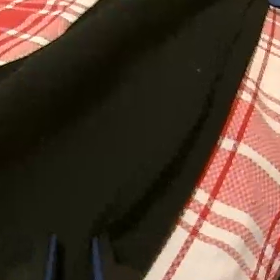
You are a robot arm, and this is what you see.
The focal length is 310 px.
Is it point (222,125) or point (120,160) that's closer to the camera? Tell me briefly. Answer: Looking at point (222,125) and point (120,160), the camera sits closer to point (120,160).
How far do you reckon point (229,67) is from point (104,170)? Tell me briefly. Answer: Point (229,67) and point (104,170) are 4.9 inches apart.
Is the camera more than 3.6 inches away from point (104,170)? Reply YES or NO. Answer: YES
